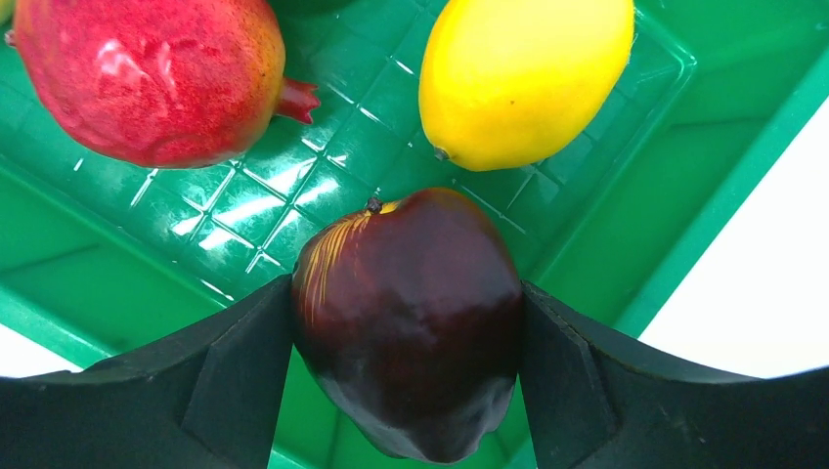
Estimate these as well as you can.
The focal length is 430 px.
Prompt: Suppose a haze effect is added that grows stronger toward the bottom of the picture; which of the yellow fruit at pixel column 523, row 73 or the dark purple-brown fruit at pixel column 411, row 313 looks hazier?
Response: the dark purple-brown fruit

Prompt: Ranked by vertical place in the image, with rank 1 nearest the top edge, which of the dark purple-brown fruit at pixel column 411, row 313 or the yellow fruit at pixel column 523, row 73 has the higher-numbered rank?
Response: the dark purple-brown fruit

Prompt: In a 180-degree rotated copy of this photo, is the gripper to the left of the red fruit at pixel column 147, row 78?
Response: yes

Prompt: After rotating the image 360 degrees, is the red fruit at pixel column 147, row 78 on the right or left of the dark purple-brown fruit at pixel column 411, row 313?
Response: left

